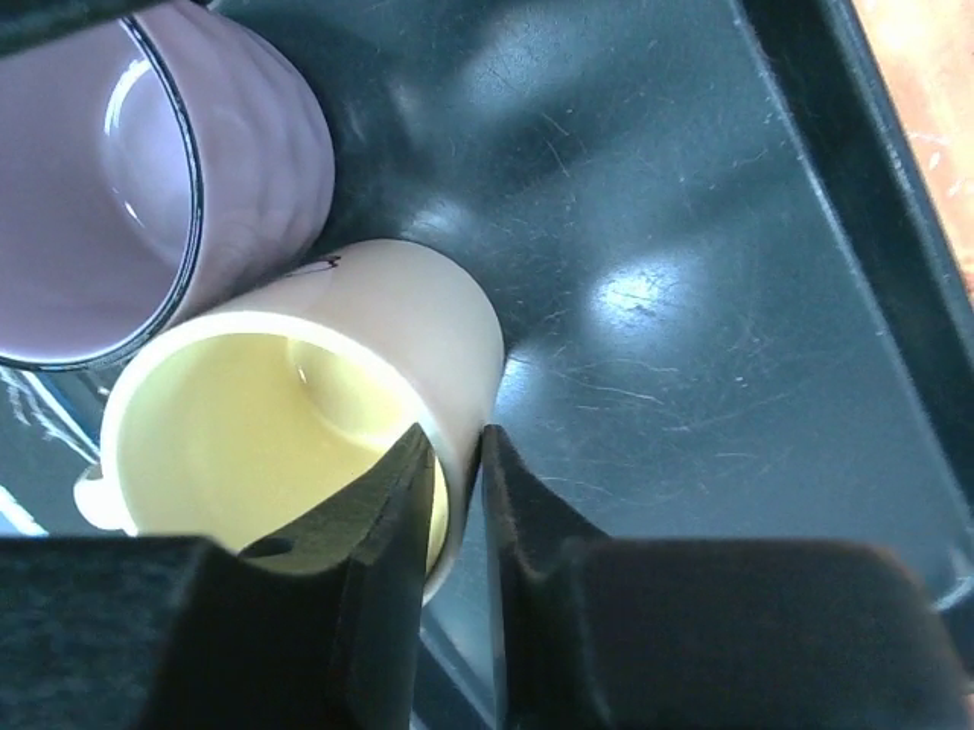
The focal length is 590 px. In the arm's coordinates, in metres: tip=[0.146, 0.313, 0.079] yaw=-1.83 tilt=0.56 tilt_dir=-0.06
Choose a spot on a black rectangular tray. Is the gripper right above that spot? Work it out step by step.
Black rectangular tray: at (677, 190)
Spot straight below the gripper: (457, 438)
Gap right in the picture ≈ 0.060 m
Gap up in the picture ≈ 0.058 m
Picture right, in the arm's axes = (cos(yaw), sin(yaw)) = (cos(-1.83), sin(-1.83)) = (-0.256, -0.967)
Picture up, in the arm's axes = (-sin(yaw), cos(yaw)) = (0.967, -0.256)
Move = gap right × picture right + gap up × picture up = 0.060 × (-0.256, -0.967) + 0.058 × (0.967, -0.256) = (0.041, -0.073) m
Target = tip + move = (0.146, 0.313) + (0.041, -0.073) = (0.187, 0.240) m
Distance to move = √(0.041² + (-0.073)²) = 0.084 m
Lined up (within 0.02 m)? 0.084 ≥ 0.02, so no
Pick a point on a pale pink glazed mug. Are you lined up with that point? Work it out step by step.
Pale pink glazed mug: at (168, 160)
Spot straight below the gripper: (457, 438)
Gap right in the picture ≈ -0.100 m
Gap up in the picture ≈ 0.068 m
Picture right, in the arm's axes = (cos(yaw), sin(yaw)) = (cos(-1.83), sin(-1.83)) = (-0.256, -0.967)
Picture up, in the arm's axes = (-sin(yaw), cos(yaw)) = (0.967, -0.256)
Move = gap right × picture right + gap up × picture up = -0.100 × (-0.256, -0.967) + 0.068 × (0.967, -0.256) = (0.091, 0.079) m
Target = tip + move = (0.146, 0.313) + (0.091, 0.079) = (0.237, 0.392) m
Distance to move = √(0.091² + 0.079²) = 0.121 m
Lined up (within 0.02 m)? 0.121 ≥ 0.02, so no
